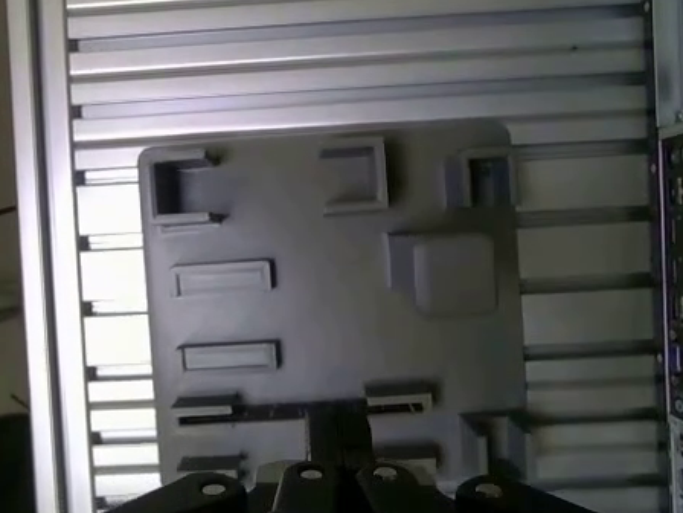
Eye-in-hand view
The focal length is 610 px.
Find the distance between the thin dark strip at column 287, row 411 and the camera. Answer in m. Depth: 0.35 metres.
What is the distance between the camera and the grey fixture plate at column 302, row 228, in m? Roughly 0.35 metres from the viewpoint.
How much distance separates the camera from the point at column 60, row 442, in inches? It's about 14 inches away.
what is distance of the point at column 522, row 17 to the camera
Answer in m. 0.36 metres from the camera.
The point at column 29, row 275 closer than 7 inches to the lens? No
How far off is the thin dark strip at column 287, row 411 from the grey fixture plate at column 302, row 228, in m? roughly 0.11 metres
